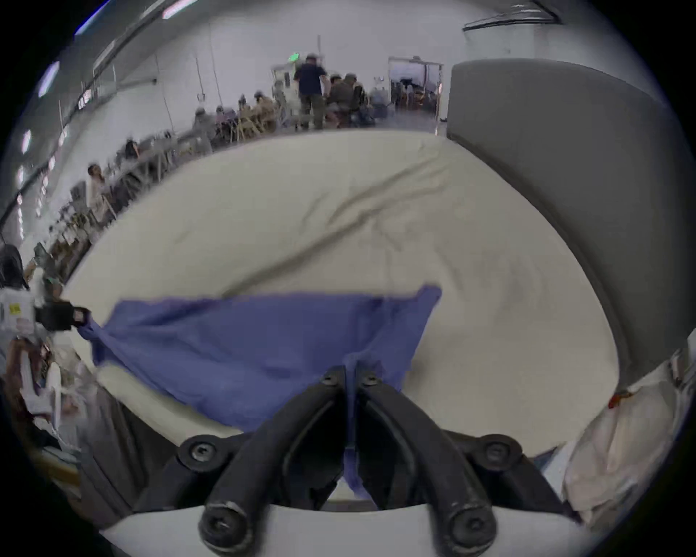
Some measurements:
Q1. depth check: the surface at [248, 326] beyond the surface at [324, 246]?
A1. No.

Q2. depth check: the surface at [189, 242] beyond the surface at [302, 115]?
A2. No.

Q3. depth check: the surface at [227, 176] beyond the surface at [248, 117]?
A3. No.

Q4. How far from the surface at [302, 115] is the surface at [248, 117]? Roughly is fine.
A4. 184cm.

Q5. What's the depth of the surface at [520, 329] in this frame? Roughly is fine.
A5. 22cm.

